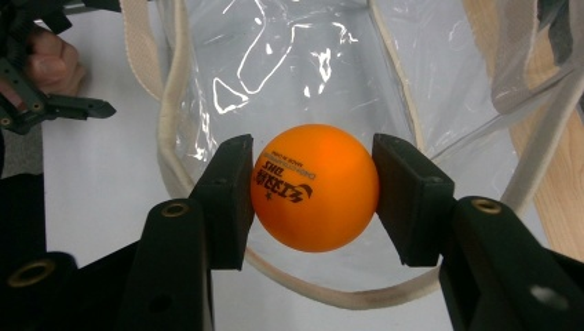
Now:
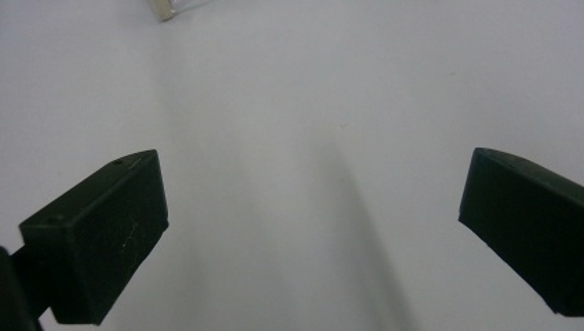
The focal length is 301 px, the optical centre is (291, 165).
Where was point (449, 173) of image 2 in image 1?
out of view
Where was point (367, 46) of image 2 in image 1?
[346, 285]
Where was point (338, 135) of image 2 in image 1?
out of view
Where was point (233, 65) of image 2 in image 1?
[251, 278]
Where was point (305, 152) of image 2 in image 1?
out of view
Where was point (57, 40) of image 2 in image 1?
[126, 221]
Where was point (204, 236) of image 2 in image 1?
out of view
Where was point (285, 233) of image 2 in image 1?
out of view
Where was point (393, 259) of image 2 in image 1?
out of view
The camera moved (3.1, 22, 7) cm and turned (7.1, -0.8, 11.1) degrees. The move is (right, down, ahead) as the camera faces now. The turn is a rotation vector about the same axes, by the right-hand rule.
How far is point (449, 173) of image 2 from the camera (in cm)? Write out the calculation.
Match in image 1: out of view, so can't triangulate
Estimated depth ≈ 17.3 cm
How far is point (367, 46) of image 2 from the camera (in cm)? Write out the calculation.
Match in image 1: (346, 285)
Lens distortion: small
With the camera's turn undone = (346, 285) rotated by (-7.1, 0.8, -11.1) degrees = (381, 317)
Disparity in y = 317 - 46 = 271 px
Pixels from centre = 317 - 165 = 152 px
Depth = (focal length * move down - pixels from centre * move ahead) / disparity = (301 * 22 - 152 * 7) / 271 = (6622 - 1064) / 271 = 5558 / 271 = 20.5 cm
